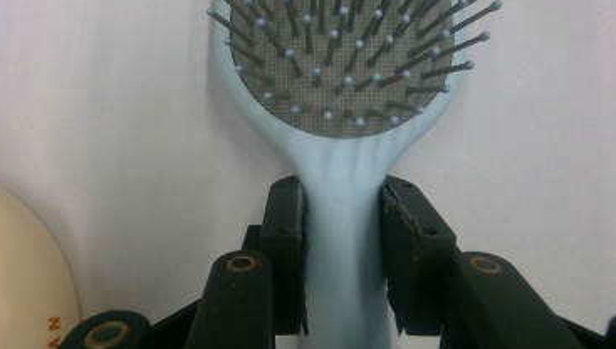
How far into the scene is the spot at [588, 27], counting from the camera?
Depth: 11.7 cm.

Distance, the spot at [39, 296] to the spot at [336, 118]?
roughly 8.7 cm

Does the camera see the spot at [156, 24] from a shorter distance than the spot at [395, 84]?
No.

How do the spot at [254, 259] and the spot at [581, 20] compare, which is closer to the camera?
The spot at [254, 259], it seems.

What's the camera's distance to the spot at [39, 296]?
Around 9.1 cm.

